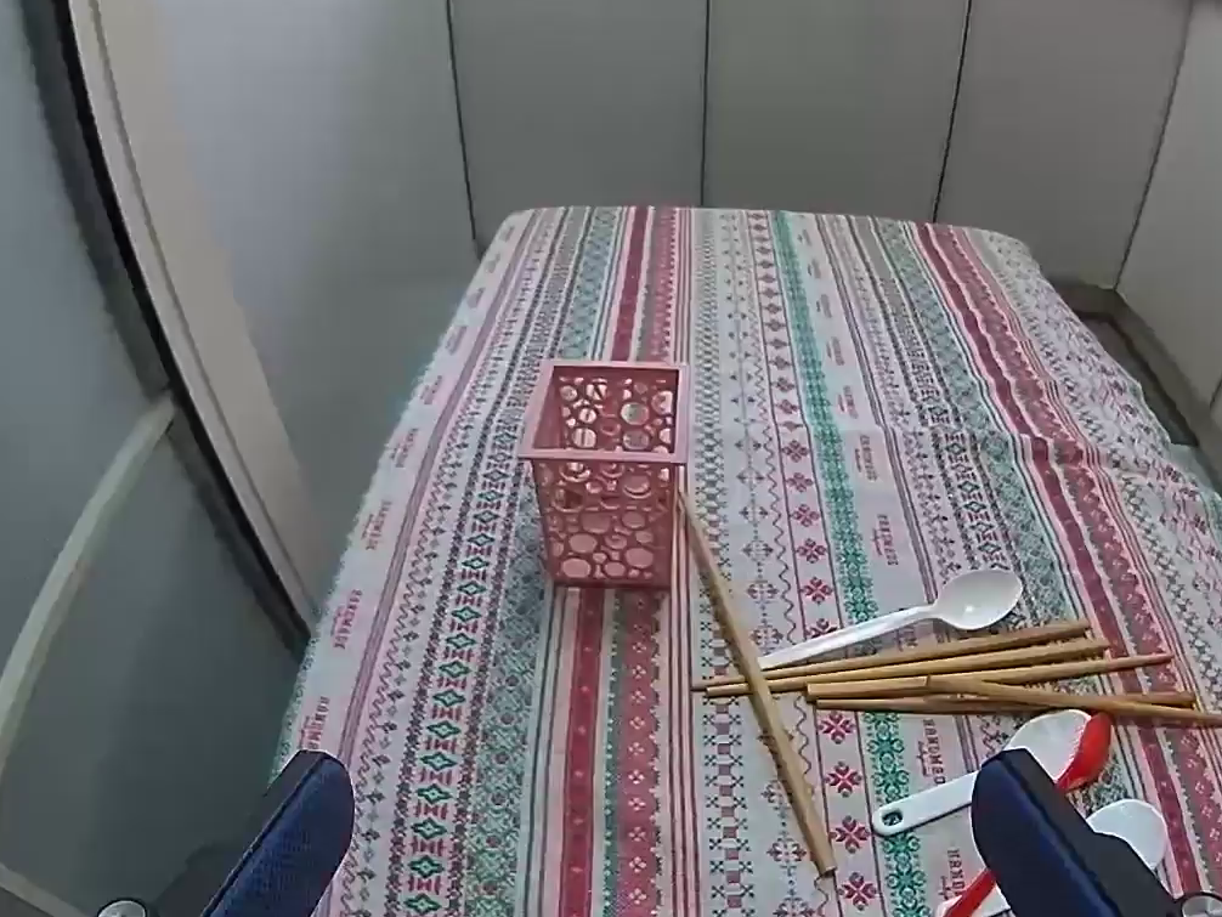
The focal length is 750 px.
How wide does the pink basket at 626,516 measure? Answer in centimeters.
7.2
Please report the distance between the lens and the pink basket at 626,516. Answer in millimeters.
375
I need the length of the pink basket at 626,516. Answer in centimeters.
12.1
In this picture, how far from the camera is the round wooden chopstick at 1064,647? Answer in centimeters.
38.3
